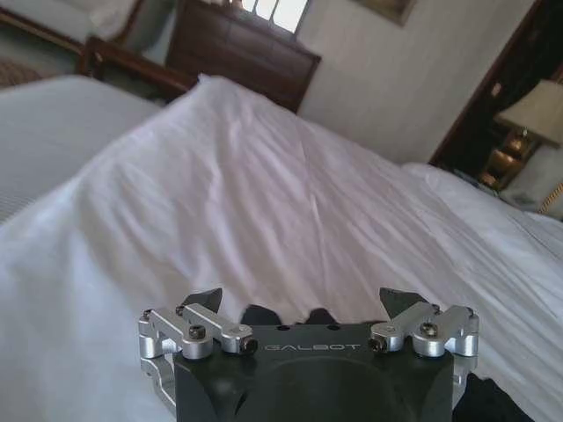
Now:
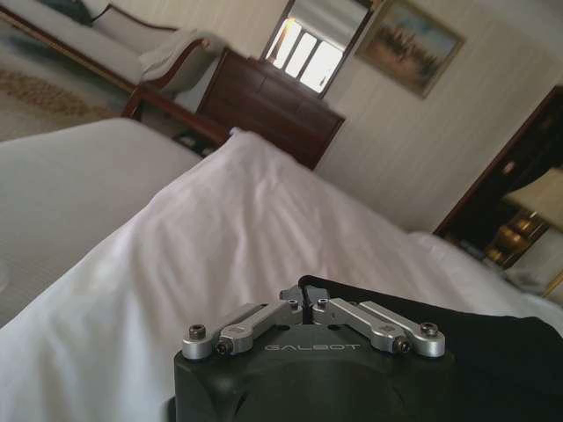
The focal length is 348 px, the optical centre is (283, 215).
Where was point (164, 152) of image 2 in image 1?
[127, 107]
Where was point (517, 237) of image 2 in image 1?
[510, 159]
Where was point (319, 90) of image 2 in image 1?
[293, 30]
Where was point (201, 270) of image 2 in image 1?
[168, 207]
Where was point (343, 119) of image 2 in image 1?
[319, 57]
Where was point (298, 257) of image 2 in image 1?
[283, 190]
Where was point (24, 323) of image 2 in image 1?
out of view
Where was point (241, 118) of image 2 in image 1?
[210, 68]
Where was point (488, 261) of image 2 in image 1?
[482, 186]
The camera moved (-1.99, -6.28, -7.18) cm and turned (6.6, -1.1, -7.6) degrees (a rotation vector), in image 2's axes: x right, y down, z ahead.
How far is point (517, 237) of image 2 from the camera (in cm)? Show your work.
Same point in image 1: (510, 159)
Lens distortion: small
Corrected for the turn = (510, 159) rotated by (-6.6, 1.1, 7.6) degrees = (521, 230)
Shift in y = 230 − 237 = -7 px, too small to triangulate
Estimated depth ≈ 231.6 cm
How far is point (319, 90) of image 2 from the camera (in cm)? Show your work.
Same point in image 1: (293, 30)
Lens distortion: small
Corrected for the turn = (293, 30) rotated by (-6.6, 1.1, 7.6) degrees = (320, 82)
Shift in y = 82 − 90 = -8 px, too small to triangulate
Estimated depth ≈ 322.7 cm
